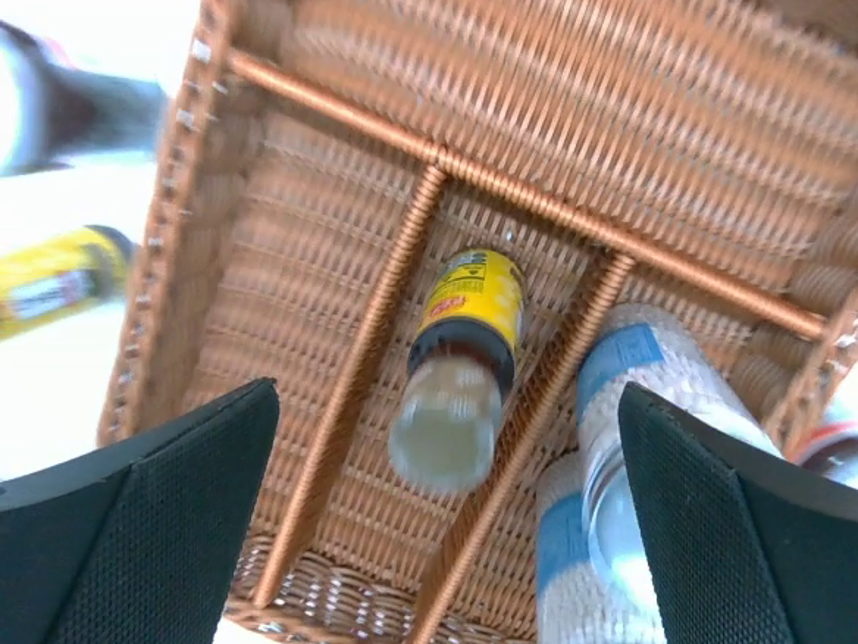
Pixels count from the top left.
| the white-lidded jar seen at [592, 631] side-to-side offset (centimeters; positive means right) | +4.8 |
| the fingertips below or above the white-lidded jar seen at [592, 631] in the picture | above |
